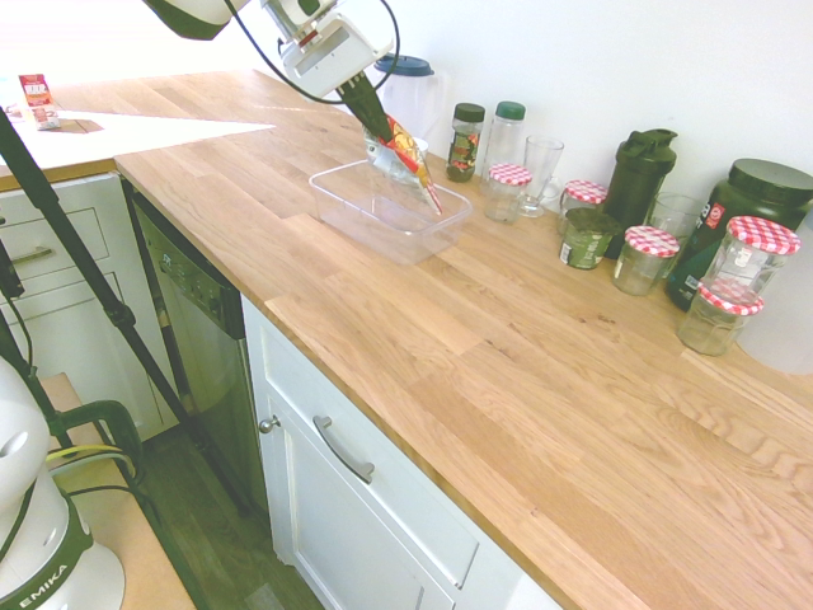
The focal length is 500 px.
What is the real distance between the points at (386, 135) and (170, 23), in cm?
29.4
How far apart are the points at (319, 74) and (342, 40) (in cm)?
8.3
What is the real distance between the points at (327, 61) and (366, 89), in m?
0.061
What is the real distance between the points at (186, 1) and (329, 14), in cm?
15.7
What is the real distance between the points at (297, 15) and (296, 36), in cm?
4.1
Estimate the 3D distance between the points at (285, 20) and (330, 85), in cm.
9.9
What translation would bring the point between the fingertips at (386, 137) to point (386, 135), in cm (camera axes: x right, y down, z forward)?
0.0, 0.0, -1.0
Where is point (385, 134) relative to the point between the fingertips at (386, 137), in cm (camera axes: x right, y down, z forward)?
-0.1, -0.1, -1.2
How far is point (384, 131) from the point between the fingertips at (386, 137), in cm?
1.5
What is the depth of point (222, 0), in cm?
54.1
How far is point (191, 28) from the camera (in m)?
0.551
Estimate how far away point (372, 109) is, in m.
0.698
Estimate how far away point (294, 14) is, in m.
0.611
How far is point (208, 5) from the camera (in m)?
0.539
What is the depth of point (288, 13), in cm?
61.2
